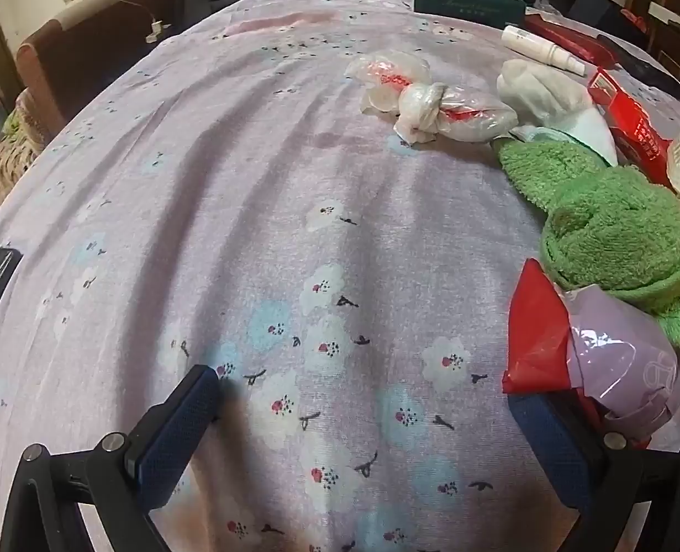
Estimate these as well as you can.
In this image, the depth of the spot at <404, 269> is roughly 137 mm.
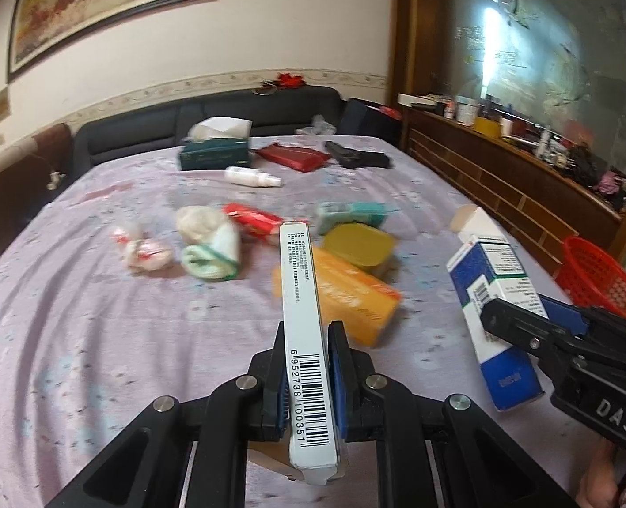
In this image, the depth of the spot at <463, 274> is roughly 153 mm.
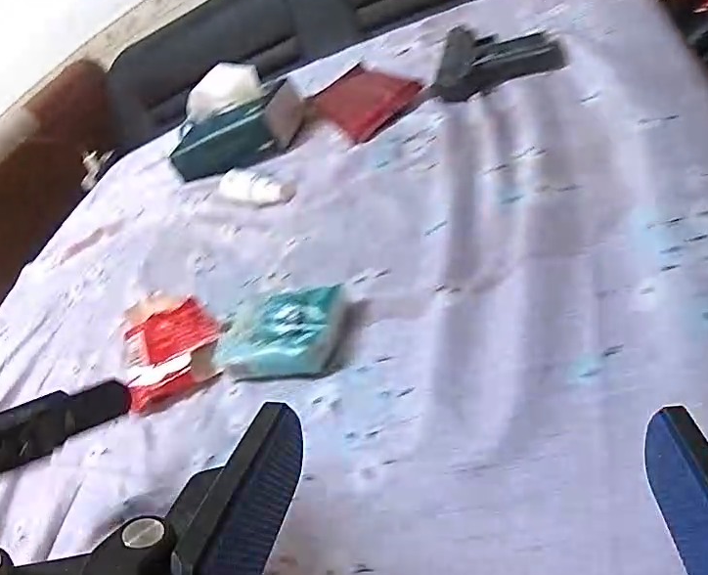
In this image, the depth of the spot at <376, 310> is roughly 351 mm.
